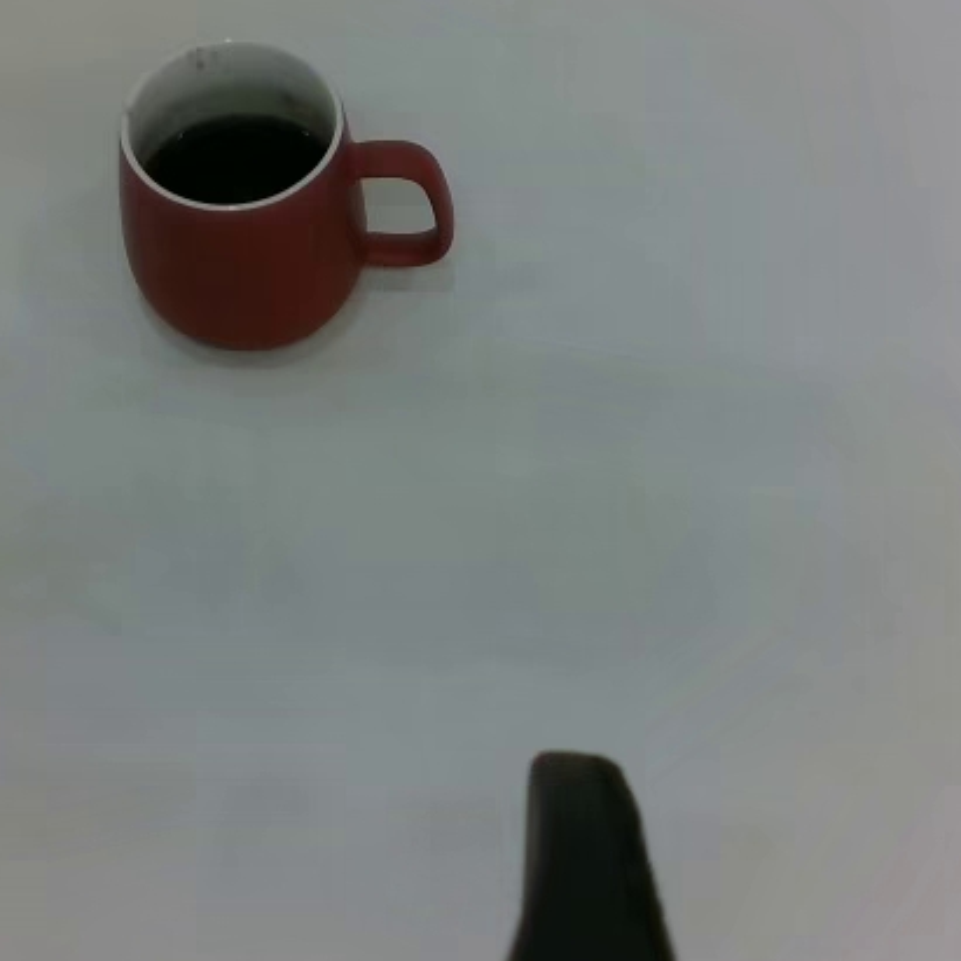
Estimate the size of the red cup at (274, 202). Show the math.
True size ≈ 11.2 cm
Edges: (187, 51), (337, 310)
Apparent size = √((337 - 187)² + (310 - 51)²) = 299 px
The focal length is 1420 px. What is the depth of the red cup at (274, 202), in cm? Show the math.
Distance = focal length · true size / apparent size = 1420 · 11.2 / 299 = 53.2 cm
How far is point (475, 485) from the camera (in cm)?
54.0
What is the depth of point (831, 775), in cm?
48.8
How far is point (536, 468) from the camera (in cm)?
54.4
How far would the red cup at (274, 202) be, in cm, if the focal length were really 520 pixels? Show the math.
Distance = focal length · true size / apparent size = 520 · 11.2 / 299 = 19.5 cm
